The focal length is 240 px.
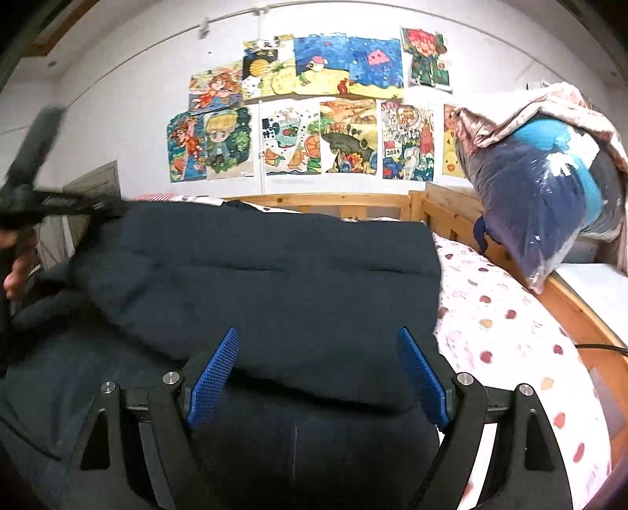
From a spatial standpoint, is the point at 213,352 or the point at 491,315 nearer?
the point at 213,352

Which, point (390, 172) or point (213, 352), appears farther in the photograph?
point (390, 172)

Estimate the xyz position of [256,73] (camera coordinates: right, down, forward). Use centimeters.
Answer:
(-27.0, -87.2, 83.4)

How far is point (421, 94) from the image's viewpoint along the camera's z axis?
0.83 metres

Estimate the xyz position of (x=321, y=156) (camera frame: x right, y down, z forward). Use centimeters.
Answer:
(2.5, -47.6, 99.9)

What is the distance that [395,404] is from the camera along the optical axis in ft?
0.45

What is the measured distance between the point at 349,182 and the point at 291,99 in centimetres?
46.9

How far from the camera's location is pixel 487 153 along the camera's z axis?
1.196ft

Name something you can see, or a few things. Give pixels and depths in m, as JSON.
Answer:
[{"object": "bed", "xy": [506, 314], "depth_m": 0.223}]

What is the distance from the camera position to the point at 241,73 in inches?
32.78

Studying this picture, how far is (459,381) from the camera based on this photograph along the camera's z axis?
66 millimetres

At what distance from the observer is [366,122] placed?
91.8 centimetres

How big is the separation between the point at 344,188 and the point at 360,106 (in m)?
0.39

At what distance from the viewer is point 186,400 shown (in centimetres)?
6.1

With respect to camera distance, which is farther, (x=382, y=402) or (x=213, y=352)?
(x=382, y=402)

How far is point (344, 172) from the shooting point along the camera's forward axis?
1022 mm

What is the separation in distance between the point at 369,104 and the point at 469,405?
1.13 m

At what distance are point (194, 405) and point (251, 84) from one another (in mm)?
1207
